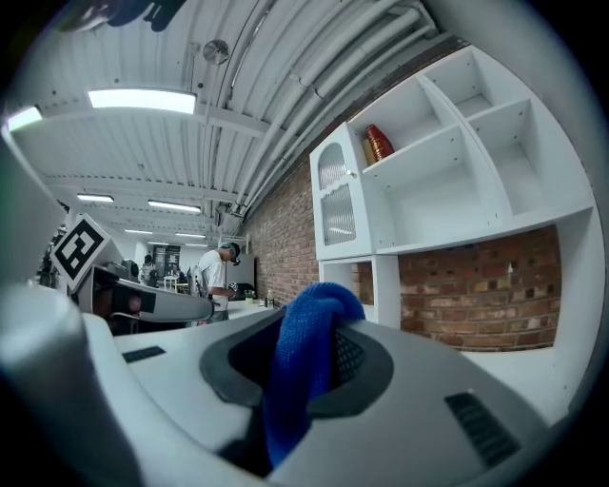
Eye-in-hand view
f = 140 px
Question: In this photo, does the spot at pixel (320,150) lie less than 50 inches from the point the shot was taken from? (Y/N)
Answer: Y

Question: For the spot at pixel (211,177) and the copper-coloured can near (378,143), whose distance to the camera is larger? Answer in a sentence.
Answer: It would be the spot at pixel (211,177).

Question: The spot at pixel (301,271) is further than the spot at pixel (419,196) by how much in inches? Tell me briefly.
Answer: By about 33.7 inches.

